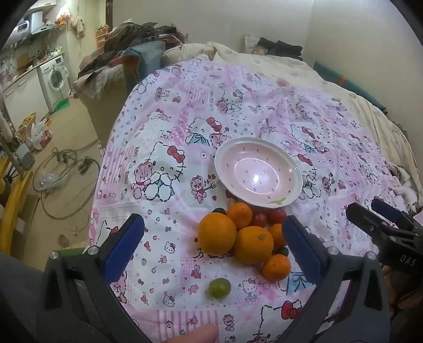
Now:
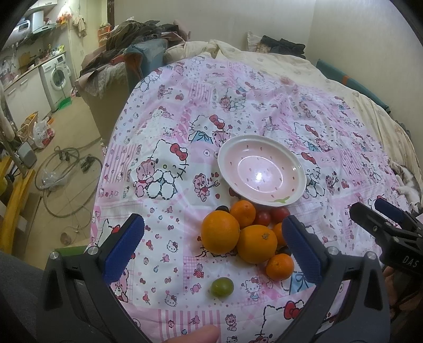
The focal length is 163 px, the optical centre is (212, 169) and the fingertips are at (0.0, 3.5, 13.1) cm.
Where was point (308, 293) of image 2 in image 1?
[306, 293]
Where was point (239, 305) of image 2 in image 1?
[236, 305]
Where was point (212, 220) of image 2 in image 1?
[209, 222]
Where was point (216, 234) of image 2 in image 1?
[213, 235]
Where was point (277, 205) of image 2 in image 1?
[273, 206]
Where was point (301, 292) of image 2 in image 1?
[299, 292]
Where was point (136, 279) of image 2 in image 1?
[134, 280]
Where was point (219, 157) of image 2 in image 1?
[215, 159]
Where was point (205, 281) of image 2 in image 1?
[202, 282]
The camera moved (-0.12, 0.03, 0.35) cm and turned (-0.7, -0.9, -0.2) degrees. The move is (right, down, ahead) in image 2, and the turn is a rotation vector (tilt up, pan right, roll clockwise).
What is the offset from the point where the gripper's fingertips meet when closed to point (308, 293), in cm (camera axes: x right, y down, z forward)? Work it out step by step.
Same point in image 1: (306, 293)
Lens distortion: too large to triangulate
Estimated depth ≈ 16.6 cm
Right of the camera ≈ 15.1 cm
Down from the camera ≈ 19.4 cm
From the fingertips = (right, down, depth) - fingertips = (15.1, 19.4, 16.6) - (0.0, 3.5, 13.1) = (15.1, 15.9, 3.5) cm
Would the fingertips close on that exact spot? no
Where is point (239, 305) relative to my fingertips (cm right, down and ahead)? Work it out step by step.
Same point in image 1: (236, 305)
Lens distortion: too large to triangulate
Estimated depth ≈ 16.3 cm
Right of the camera ≈ 3.6 cm
Down from the camera ≈ 18.7 cm
From the fingertips = (right, down, depth) - fingertips = (3.6, 18.7, 16.3) - (0.0, 3.5, 13.1) = (3.6, 15.2, 3.2) cm
Would the fingertips close on that exact spot? no
